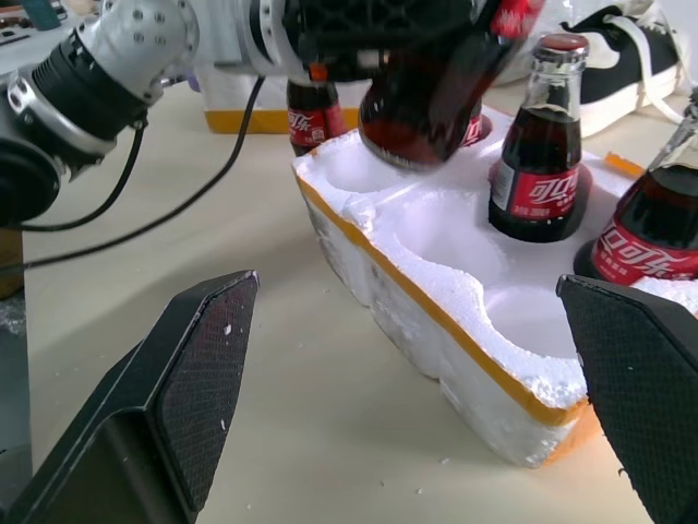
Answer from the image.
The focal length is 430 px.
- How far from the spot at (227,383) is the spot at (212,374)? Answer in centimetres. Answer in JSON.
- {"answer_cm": 0.7}
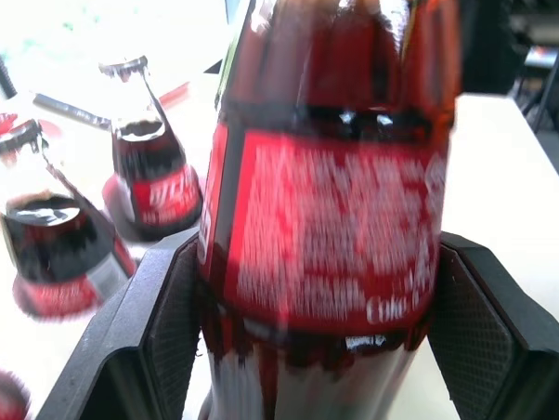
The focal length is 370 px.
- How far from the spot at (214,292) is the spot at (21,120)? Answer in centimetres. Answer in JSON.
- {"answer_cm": 13.3}
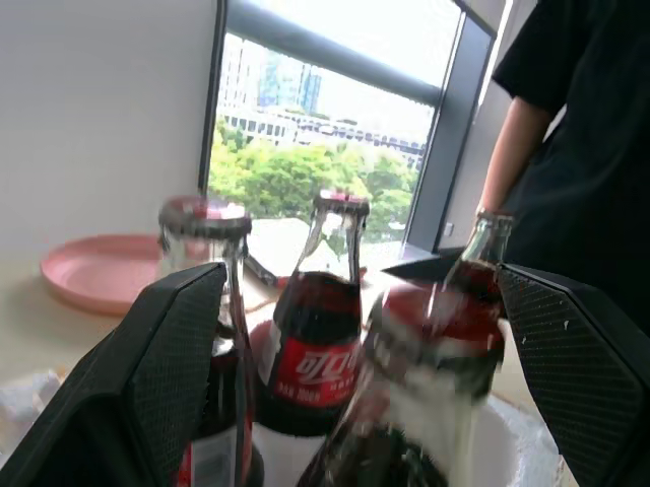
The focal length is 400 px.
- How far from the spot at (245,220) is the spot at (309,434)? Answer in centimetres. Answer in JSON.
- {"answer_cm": 13.1}
